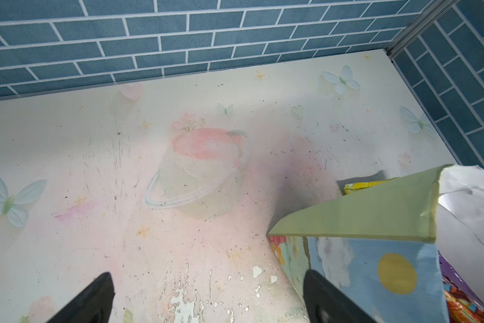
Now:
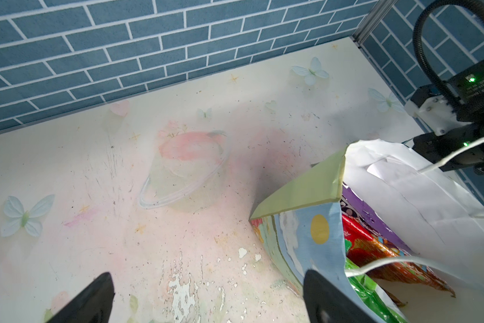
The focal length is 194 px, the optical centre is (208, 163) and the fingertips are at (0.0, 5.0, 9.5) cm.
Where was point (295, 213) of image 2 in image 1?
[348, 243]
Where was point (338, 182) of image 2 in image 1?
[430, 216]
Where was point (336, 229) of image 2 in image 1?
[430, 280]
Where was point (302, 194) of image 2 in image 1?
[357, 220]
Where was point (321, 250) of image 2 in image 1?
[399, 303]
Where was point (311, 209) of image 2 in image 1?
[380, 244]
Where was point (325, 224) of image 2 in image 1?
[408, 270]
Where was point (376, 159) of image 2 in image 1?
[454, 188]
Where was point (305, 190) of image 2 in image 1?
[363, 217]
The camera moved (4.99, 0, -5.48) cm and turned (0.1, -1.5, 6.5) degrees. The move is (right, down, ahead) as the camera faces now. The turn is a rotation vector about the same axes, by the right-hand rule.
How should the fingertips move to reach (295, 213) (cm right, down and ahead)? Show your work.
Match in image 1: (348, 243)
Lens distortion: small
With the camera's turn undone = (348, 243) rotated by (-0.1, 1.5, -6.5) degrees = (364, 228)
Shift in x = 364 - 295 = 69 px
Pixels from centre = 364 - 208 = 156 px
Depth = (focal length * move right - pixels from centre * move ahead) / shift = (194 * 4.99 - 156 * (-5.48)) / 69 = (968.06 - (-854.88)) / 69 = 1822.94 / 69 = 26.4 cm
Right of the camera ~ 11.9 cm
Down from the camera ~ 6.3 cm
From the fingertips = (right, down, depth) - fingertips = (11.9, 6.3, 26.4) - (0.0, 5.0, 9.5) = (11.9, 1.3, 16.9) cm
Between the fingers? no
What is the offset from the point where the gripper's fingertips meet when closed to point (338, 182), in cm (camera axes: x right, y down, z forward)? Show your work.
Match in image 1: (430, 216)
Lens distortion: small
With the camera's turn undone = (430, 216) rotated by (-0.1, 1.5, -6.5) degrees = (447, 191)
Shift in x = 447 - 338 = 109 px
Pixels from centre = 447 - 208 = 239 px
Depth = (focal length * move right - pixels from centre * move ahead) / shift = (194 * 4.99 - 239 * (-5.48)) / 109 = (968.06 - (-1309.72)) / 109 = 2277.78 / 109 = 20.9 cm
Right of the camera ~ 14.1 cm
Down from the camera ~ 1.9 cm
From the fingertips = (right, down, depth) - fingertips = (14.1, 1.9, 20.9) - (0.0, 5.0, 9.5) = (14.1, -3.1, 11.4) cm
Between the fingers? no
